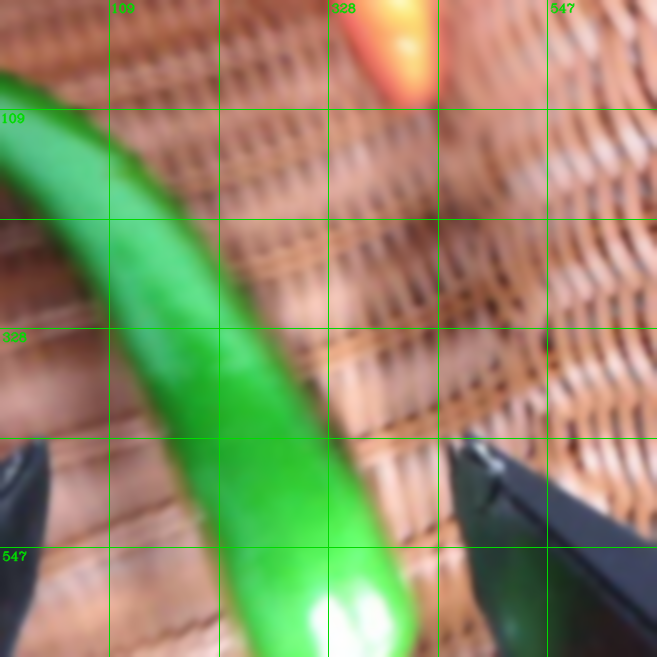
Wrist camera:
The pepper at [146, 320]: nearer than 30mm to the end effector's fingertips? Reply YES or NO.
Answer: NO
